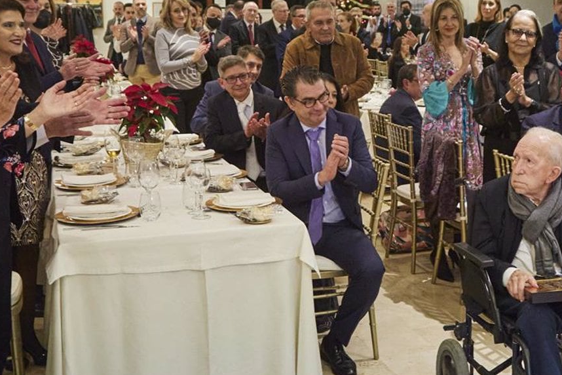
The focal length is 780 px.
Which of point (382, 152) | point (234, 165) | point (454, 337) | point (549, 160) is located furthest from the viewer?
point (382, 152)

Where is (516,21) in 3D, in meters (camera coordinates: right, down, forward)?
(1.43, -1.00, 4.54)

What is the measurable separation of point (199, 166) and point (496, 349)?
1.86 metres

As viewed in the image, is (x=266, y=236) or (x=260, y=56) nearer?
(x=266, y=236)

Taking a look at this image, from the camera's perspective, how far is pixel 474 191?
310cm

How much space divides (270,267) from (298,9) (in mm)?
5282

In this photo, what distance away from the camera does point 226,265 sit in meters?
3.22

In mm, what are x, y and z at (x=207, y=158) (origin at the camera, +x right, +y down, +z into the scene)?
(-422, -170, 4648)

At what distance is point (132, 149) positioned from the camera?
12.3 ft

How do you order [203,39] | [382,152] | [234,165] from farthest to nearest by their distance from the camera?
[203,39], [382,152], [234,165]

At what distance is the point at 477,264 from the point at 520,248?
8.1 inches

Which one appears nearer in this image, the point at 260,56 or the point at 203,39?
the point at 260,56

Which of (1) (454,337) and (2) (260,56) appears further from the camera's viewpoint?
(2) (260,56)

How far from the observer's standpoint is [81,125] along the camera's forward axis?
3.16 metres

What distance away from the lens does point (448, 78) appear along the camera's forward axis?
187 inches

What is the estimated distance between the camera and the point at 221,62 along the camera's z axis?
15.6ft

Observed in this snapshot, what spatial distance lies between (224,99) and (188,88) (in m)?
2.43

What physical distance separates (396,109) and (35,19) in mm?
2673

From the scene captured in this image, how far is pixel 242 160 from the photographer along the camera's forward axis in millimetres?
4931

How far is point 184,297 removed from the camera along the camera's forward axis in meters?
3.24

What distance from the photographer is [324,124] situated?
12.6 feet

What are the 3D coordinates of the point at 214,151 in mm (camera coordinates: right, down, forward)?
(-393, -223, 4796)

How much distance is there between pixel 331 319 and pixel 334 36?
249 centimetres
